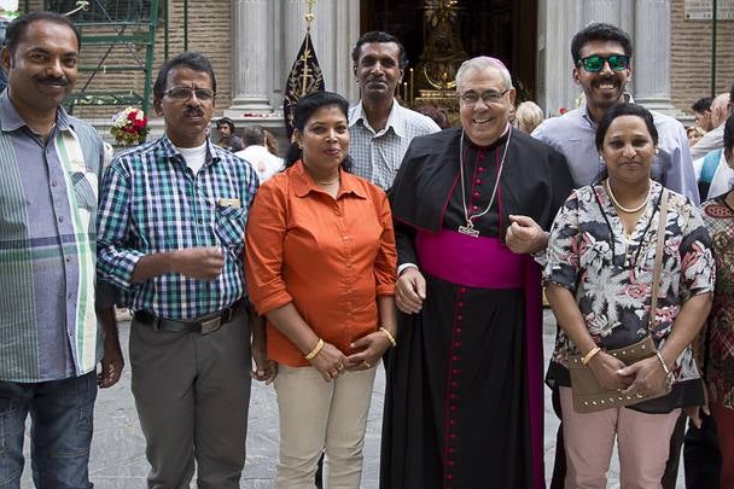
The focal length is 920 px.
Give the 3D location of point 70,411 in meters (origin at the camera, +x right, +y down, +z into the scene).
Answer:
(-0.95, 0.53, 3.02)

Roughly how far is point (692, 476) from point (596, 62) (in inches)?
69.6

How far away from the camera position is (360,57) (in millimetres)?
3728

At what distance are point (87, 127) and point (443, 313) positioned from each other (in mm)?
1428

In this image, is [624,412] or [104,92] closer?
[624,412]

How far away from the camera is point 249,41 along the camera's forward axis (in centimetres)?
1212

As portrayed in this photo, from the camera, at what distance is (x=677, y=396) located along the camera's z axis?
3.11 metres

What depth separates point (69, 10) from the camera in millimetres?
12818

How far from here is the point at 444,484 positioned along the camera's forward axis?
11.5 feet

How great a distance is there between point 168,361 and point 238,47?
9.55m

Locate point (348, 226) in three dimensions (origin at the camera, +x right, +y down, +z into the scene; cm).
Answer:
(-6, -7, 326)

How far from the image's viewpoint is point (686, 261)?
301cm

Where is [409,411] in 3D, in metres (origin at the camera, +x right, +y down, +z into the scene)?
(0.17, 0.64, 3.56)

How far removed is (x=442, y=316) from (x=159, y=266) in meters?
1.06

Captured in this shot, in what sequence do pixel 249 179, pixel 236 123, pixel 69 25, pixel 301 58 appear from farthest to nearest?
pixel 236 123 > pixel 301 58 > pixel 249 179 > pixel 69 25

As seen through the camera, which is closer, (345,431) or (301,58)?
(345,431)

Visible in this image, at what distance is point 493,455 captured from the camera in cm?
344

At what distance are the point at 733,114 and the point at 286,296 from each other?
64.5 inches

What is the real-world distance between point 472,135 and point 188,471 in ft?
5.12

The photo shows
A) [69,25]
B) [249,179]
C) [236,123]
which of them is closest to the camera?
[69,25]

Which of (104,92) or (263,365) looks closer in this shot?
(263,365)

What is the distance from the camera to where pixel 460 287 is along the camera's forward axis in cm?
339

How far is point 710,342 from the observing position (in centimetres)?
317
